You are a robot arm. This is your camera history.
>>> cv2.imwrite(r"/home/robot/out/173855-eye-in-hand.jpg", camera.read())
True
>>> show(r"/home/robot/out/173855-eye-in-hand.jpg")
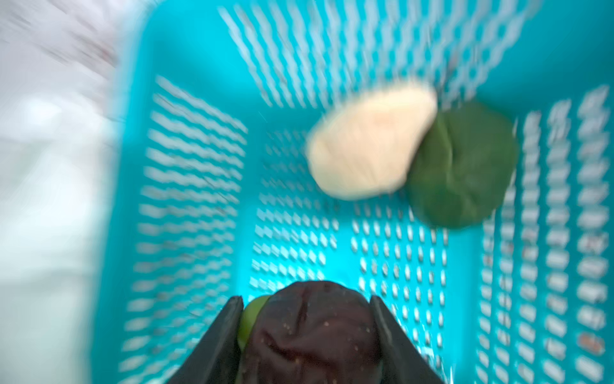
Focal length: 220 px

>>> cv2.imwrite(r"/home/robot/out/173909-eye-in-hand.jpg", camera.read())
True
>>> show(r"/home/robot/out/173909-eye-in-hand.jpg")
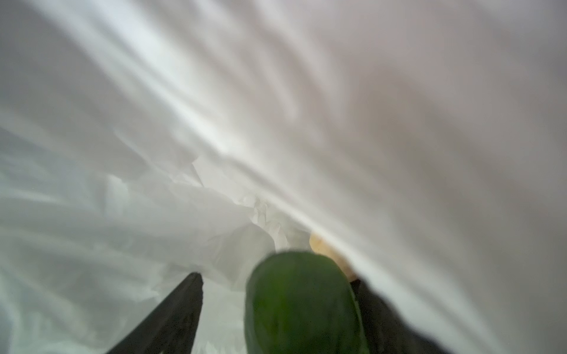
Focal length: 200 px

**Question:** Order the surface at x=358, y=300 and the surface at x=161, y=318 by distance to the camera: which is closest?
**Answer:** The surface at x=161, y=318.

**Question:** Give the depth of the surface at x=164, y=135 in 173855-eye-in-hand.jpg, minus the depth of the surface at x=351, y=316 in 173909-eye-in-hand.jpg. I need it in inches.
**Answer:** 1.9 inches.

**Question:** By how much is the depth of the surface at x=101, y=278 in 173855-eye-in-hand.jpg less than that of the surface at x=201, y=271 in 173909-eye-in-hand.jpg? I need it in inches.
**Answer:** 4.0 inches.

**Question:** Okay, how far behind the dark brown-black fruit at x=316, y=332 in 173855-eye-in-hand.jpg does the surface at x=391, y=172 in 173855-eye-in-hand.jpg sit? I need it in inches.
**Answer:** Approximately 2.7 inches.

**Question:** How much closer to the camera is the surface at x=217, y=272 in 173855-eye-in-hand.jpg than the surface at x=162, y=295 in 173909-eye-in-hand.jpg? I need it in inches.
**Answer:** 1.2 inches.

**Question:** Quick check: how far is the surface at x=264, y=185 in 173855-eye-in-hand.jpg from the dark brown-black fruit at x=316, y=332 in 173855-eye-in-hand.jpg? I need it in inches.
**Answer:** Approximately 6.2 inches.

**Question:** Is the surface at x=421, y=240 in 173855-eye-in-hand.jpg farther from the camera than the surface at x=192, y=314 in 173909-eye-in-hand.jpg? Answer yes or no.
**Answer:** Yes.

